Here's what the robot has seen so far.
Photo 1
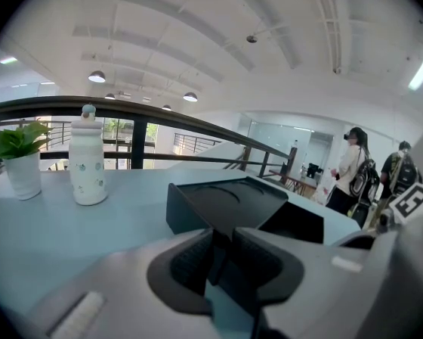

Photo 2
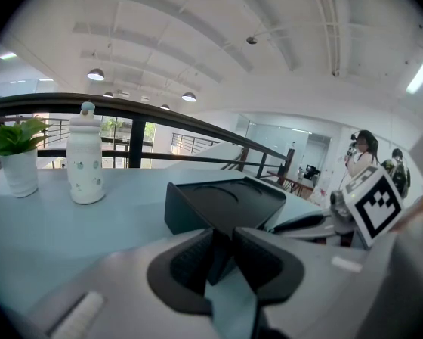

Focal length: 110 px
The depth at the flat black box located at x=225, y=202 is 0.6 feet.
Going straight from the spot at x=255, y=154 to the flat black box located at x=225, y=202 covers 16.8 feet.
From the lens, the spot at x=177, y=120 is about 1.9 feet away.
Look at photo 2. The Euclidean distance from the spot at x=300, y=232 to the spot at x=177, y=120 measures 2.1 feet.
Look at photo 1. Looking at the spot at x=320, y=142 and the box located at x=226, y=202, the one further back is the spot at x=320, y=142.
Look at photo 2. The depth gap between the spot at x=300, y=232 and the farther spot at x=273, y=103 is 8.6 feet.
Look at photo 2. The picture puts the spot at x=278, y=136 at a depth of 14.1 feet.
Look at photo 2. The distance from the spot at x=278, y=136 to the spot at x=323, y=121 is 7.9 feet.
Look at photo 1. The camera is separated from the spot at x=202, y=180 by 1.6 feet.
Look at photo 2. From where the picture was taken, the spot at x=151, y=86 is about 15.3 feet away.
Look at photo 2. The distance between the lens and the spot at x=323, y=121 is 6.3 feet.
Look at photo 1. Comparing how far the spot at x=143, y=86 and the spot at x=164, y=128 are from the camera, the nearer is the spot at x=143, y=86.
